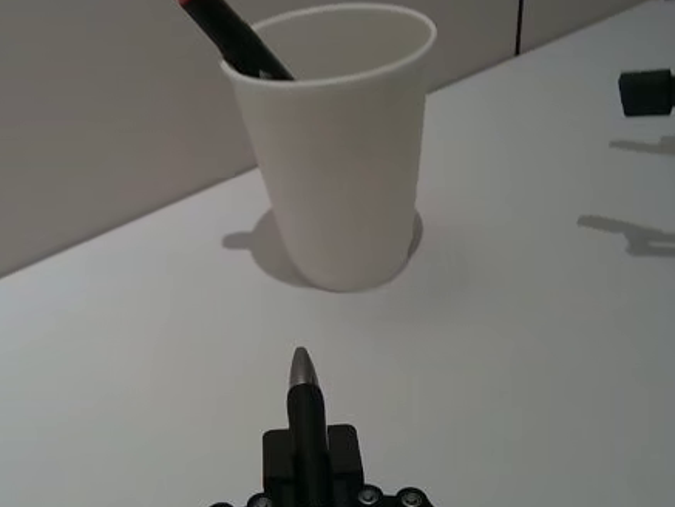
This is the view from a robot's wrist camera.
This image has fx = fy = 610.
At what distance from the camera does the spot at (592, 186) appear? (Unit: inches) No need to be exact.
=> 13 inches
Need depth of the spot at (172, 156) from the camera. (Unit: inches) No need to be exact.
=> 14 inches
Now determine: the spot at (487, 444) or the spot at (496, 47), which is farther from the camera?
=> the spot at (496, 47)
